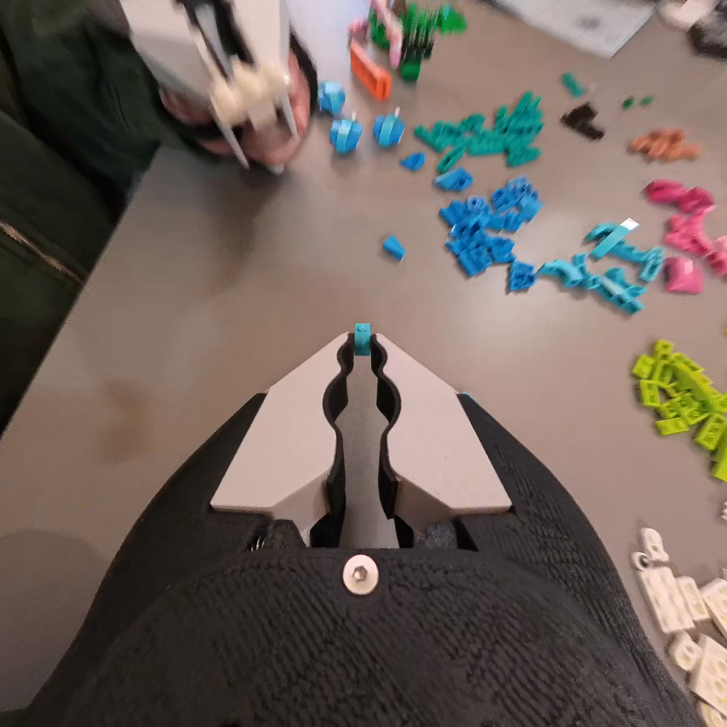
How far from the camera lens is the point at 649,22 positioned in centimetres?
36.2

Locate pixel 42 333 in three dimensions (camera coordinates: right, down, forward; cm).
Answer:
(-24.4, -2.3, 23.2)

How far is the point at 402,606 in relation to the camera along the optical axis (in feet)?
0.152

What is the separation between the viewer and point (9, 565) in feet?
0.461

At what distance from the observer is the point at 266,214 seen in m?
0.226

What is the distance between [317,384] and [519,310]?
167 mm

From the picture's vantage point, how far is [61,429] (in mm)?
164

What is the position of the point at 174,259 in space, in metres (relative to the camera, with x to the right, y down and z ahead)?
(-0.129, -0.071, 0.208)

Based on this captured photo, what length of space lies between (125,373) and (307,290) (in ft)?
0.386

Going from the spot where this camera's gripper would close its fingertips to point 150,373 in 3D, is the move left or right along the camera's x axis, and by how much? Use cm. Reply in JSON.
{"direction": "left", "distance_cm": 12.4}

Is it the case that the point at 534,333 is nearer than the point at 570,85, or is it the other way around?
the point at 534,333

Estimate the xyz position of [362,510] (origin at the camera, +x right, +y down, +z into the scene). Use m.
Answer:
(0.000, 0.076, 0.158)

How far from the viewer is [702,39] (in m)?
0.333

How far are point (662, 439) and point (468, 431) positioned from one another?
17.8 cm

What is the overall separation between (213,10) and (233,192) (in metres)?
0.095

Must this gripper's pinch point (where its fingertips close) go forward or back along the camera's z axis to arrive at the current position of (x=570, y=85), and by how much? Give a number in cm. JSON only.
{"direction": "forward", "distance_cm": 14.7}

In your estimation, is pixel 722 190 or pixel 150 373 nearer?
pixel 150 373

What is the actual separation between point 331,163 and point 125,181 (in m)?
0.223

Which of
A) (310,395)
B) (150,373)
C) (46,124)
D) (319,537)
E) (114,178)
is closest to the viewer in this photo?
(310,395)

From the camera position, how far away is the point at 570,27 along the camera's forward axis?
34.4 cm

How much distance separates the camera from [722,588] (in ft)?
0.489

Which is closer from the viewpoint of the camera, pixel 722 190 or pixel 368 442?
pixel 368 442

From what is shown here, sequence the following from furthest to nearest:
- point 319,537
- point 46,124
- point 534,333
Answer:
point 46,124
point 534,333
point 319,537

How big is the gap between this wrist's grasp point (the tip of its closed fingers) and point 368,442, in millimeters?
60

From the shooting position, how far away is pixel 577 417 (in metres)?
0.182

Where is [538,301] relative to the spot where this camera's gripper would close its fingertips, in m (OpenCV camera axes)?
(0.121, -0.029, 0.057)

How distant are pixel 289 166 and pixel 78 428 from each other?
0.755 ft
